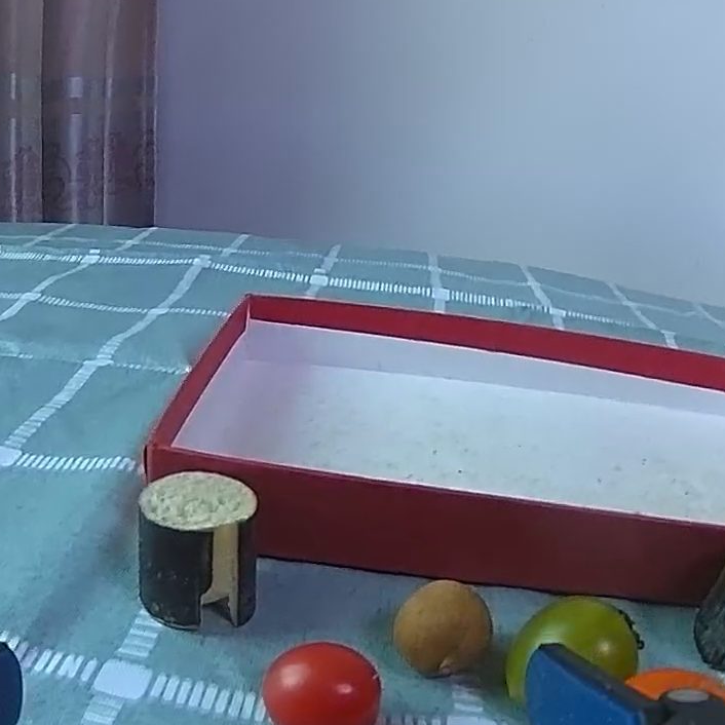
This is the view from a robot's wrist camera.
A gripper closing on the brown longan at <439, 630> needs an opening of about 2.7 centimeters.
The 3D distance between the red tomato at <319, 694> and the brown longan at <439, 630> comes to 4.1 centimeters.
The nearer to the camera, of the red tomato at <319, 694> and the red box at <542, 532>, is the red tomato.
